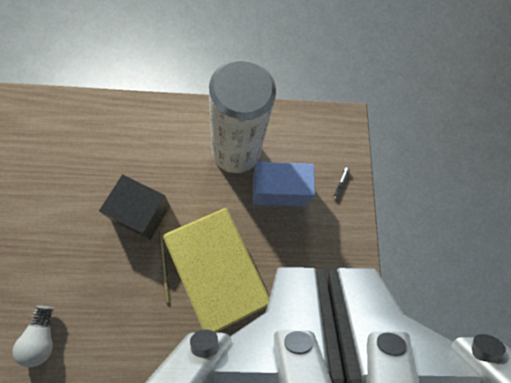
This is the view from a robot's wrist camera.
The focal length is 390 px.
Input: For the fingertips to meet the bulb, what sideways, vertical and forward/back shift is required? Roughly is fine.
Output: The hand-frame displacement from the fingertips to the bulb is 22 centimeters to the left, 19 centimeters down and 17 centimeters forward.
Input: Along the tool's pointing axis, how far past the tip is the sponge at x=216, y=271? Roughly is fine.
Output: The approach-axis offset between the TCP and the sponge at x=216, y=271 is 22 centimeters.
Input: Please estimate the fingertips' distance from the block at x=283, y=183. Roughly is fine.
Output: The separation between the fingertips and the block at x=283, y=183 measures 29 centimeters.
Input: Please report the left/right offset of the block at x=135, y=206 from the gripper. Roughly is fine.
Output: The side offset from the fingertips to the block at x=135, y=206 works out to 14 centimeters to the left.
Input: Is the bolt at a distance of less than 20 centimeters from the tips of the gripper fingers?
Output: no
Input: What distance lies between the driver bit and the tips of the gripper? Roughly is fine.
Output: The separation between the fingertips and the driver bit measures 32 centimeters.
